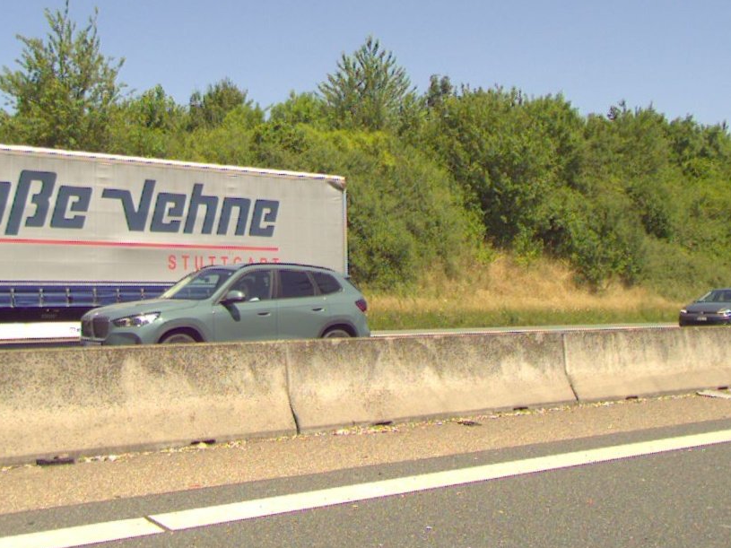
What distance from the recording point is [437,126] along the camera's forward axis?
160ft

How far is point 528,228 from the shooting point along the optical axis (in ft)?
167

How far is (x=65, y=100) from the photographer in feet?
103

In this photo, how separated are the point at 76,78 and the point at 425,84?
26440mm

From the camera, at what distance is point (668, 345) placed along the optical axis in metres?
12.2

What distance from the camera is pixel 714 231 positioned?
59114 mm

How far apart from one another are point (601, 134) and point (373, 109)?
52.5ft

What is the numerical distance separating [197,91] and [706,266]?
99.6ft

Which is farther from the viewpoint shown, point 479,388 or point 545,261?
point 545,261

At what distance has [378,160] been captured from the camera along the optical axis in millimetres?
43022

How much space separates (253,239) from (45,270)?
17.5 feet

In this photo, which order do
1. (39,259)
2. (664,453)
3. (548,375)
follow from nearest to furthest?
1. (664,453)
2. (548,375)
3. (39,259)

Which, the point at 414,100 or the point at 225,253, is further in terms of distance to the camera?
the point at 414,100

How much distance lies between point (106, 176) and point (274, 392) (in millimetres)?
11843

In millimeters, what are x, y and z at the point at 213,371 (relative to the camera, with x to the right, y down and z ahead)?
(-1291, 799, 7413)

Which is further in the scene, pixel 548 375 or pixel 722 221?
pixel 722 221

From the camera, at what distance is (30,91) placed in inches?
1300

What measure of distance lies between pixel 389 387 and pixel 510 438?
1408 mm

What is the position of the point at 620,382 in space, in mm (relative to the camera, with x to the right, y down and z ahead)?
(2962, 1241, 11296)

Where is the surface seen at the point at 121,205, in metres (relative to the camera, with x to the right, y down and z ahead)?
(-5.29, -1.43, 18.56)

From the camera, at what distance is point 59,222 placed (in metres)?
17.5

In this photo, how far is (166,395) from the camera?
7.17m

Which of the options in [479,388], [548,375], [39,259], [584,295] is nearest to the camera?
[479,388]
